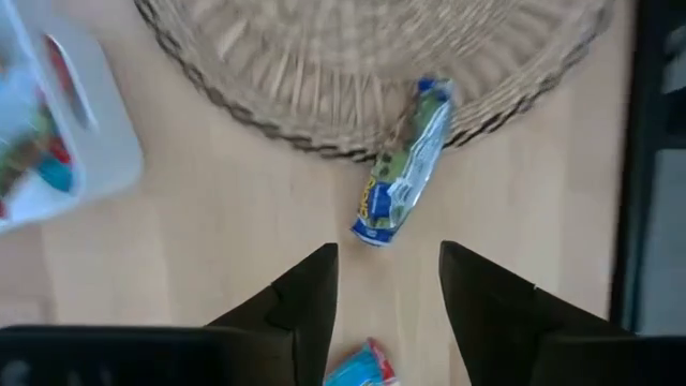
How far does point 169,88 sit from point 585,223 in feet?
1.179

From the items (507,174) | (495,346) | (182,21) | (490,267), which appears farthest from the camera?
(507,174)

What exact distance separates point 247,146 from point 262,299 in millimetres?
222

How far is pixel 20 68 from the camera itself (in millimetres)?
236

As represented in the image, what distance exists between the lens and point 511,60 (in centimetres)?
26.8

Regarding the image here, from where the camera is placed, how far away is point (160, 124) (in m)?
0.268

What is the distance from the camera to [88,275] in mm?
281

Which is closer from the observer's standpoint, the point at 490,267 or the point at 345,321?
the point at 490,267

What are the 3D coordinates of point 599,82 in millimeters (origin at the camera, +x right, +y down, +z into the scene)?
(208, -94, 281)

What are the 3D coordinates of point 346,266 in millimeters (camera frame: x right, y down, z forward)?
(1, 58, 291)

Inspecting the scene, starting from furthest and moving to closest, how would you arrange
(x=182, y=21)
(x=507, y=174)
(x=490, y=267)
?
1. (x=507, y=174)
2. (x=182, y=21)
3. (x=490, y=267)

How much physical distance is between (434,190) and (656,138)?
0.626 feet

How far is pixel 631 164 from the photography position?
28.9 cm

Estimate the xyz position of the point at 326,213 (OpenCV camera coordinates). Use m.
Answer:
(-0.016, 0.014, 0.283)

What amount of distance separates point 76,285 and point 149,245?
0.070 m

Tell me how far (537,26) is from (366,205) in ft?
0.632

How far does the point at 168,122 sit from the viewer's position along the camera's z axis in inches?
10.55

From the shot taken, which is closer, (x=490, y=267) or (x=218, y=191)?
(x=490, y=267)

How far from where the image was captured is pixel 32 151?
22.8 centimetres

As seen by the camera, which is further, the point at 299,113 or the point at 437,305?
the point at 437,305

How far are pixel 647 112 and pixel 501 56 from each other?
0.135m

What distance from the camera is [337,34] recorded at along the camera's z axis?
259mm

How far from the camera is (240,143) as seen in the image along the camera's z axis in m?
0.272
